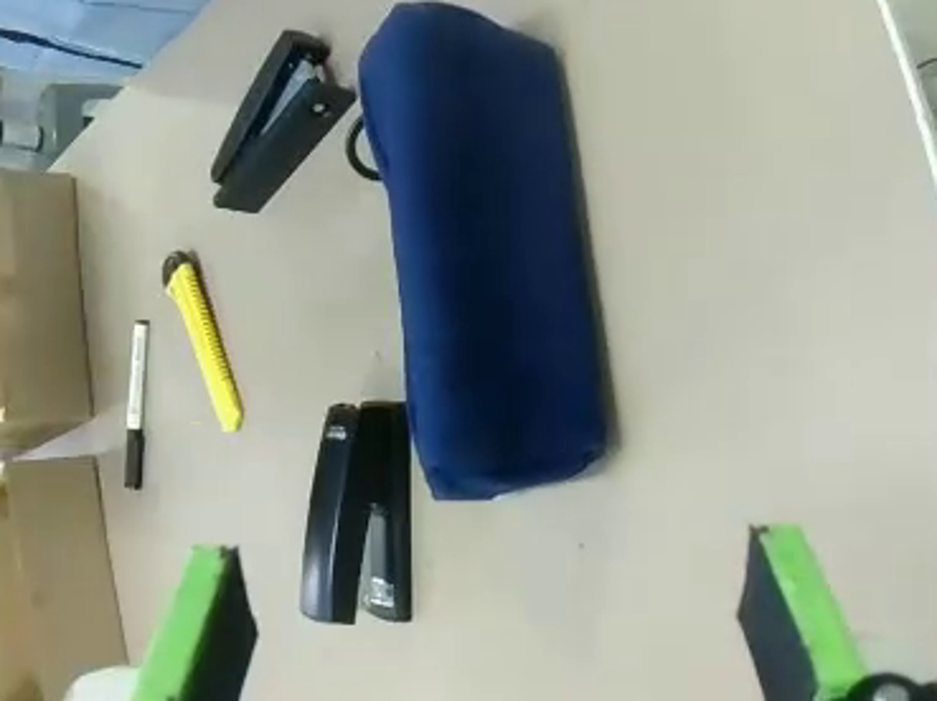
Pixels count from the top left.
- If the stapler at (295,102) were pushed sideways until it fit snugly against the navy blue fabric pouch at (463,97), which way would it travel in the photo, left or right?
(A) left
(B) right
- B
- Which way should the stapler at (295,102) slide to get closer to the centre of the photo, right or left?
(A) right
(B) left
- A
